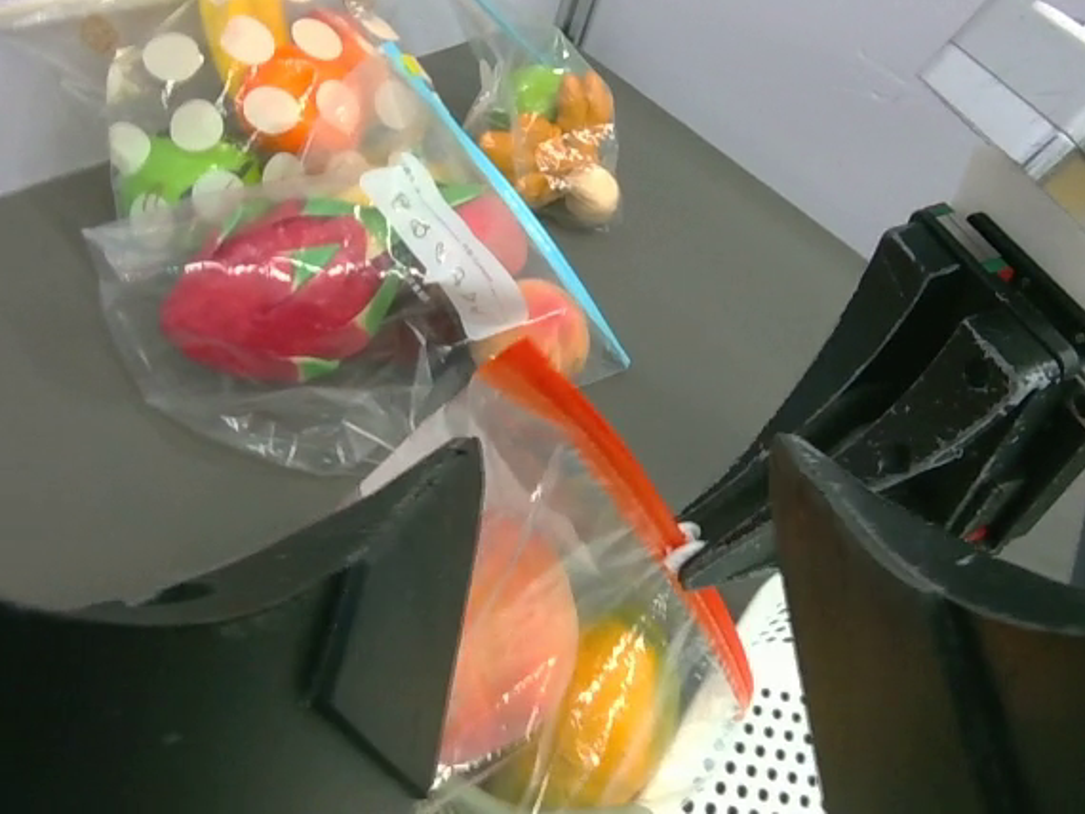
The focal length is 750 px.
If a robot used the colourful plastic toy fruit near [290, 291]'s position as its estimate of where the peach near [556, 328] is, which way would that estimate be off in the image, left or right?
Left.
If the camera were centred on the peach and should pan to centre the colourful plastic toy fruit near [290, 291], which pan direction would be an error, right or left?
Right.
